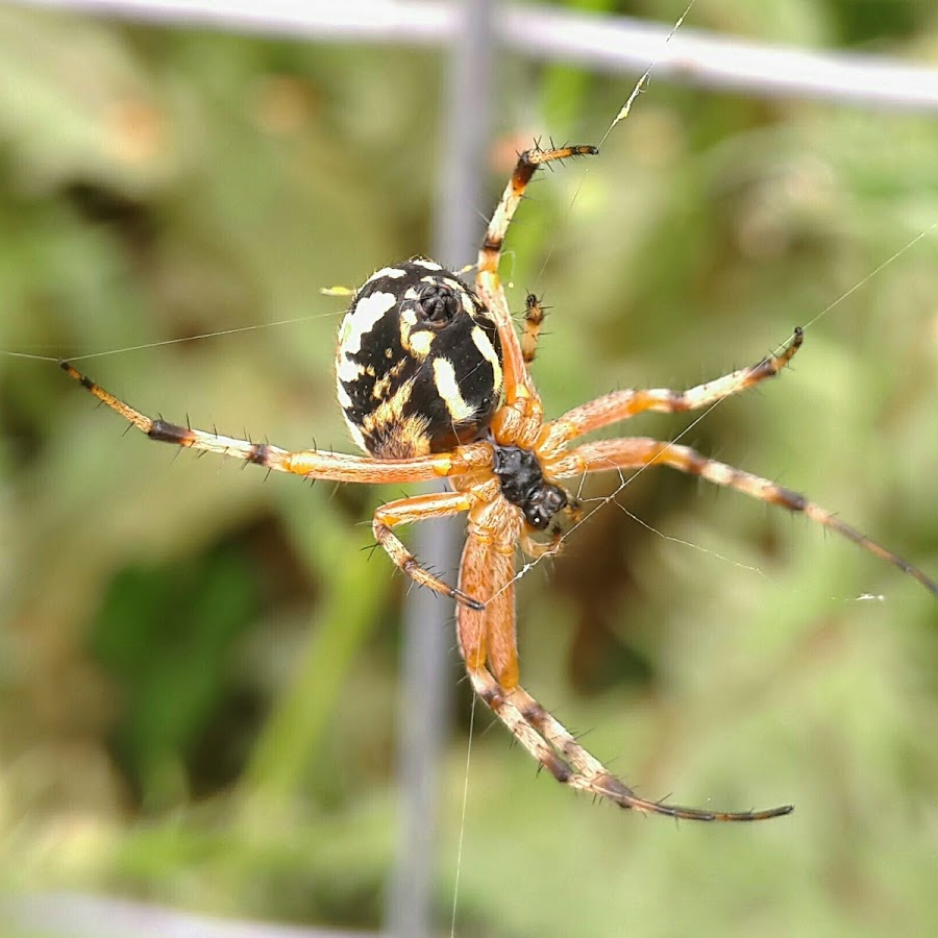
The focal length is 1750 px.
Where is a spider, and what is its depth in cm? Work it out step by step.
Position in the image: (493, 458)
Edge pixels: (355, 295), (787, 808)
Span in pixels = sqrt((787 - 355)^2 + (808 - 295)^2) = 671 px
Actual span: about 3.4 cm
Depth = focal length * actual span / span in pixels = 1750 * 3.4 / 671 = 8.9 cm
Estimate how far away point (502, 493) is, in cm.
9.1
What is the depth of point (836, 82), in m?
0.086
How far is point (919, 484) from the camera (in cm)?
10.6
